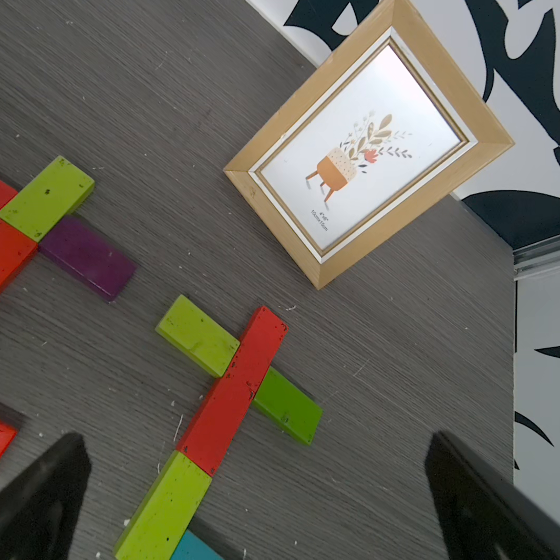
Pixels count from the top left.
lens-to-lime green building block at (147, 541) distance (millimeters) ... 210
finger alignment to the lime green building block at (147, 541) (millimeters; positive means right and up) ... -70, -152
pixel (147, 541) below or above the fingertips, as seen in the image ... below
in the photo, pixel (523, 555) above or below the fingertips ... below
